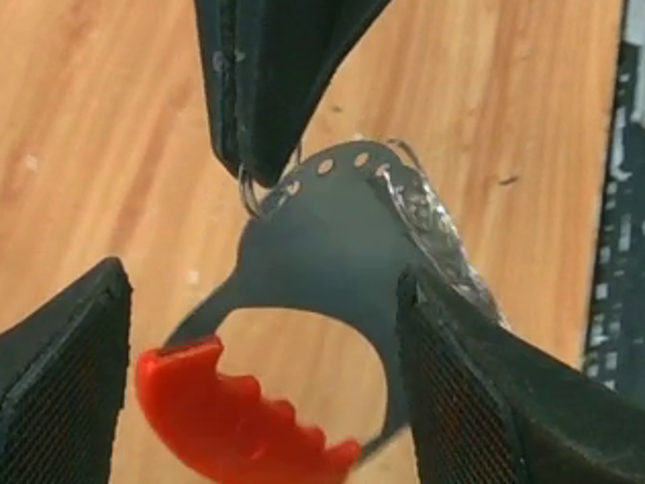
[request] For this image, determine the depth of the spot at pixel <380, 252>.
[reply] ~0.182 m
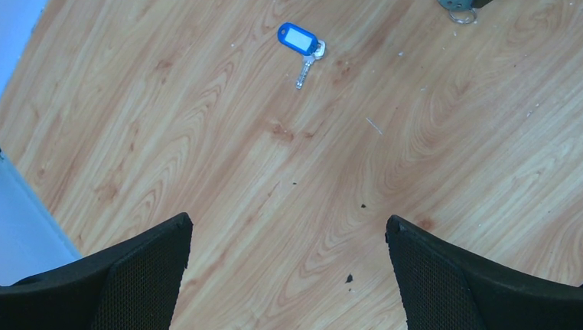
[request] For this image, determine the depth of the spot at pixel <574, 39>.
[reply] ~0.267 m
